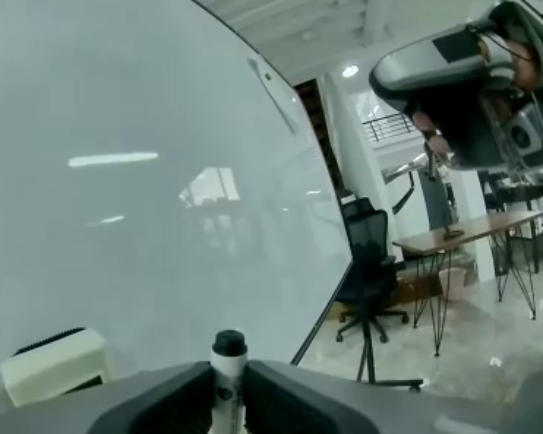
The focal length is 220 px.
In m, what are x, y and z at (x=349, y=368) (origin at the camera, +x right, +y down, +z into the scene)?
(0.755, 1.316, 1.712)

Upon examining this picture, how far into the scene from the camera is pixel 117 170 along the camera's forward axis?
16.3cm

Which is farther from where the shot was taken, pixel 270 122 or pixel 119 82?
pixel 270 122

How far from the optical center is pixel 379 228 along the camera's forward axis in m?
1.98

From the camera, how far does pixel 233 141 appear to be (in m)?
0.36

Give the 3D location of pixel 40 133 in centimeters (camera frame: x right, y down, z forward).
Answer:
(-16.6, -7.1, 10.6)

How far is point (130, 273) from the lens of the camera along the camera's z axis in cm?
14.9

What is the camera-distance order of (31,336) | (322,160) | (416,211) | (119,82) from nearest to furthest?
(31,336)
(119,82)
(322,160)
(416,211)

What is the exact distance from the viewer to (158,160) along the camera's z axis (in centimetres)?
21.1

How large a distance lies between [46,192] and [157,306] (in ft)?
0.42

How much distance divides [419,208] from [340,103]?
1877 millimetres

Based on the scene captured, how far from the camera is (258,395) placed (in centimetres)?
7.9

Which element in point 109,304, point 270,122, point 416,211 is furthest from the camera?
point 416,211

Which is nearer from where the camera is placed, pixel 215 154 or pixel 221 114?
pixel 215 154

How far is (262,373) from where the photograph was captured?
0.263 ft

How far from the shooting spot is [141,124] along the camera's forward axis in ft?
0.66

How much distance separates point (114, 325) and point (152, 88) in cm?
26.7

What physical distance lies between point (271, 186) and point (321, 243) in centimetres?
29.6

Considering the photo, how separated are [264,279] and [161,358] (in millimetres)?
206

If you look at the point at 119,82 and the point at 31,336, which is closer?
the point at 31,336

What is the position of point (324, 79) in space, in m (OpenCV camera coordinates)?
(0.713, -1.720, 2.645)

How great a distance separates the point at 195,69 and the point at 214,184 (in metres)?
0.22

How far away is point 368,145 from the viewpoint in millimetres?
2371
